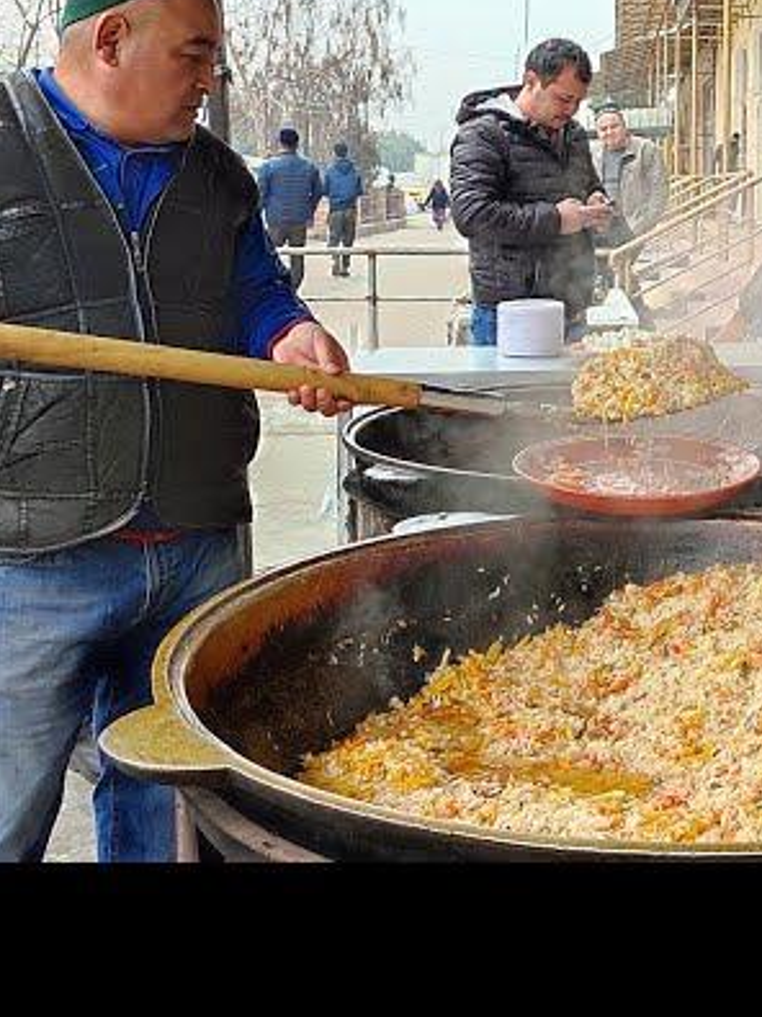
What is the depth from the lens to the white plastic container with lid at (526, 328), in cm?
493.8
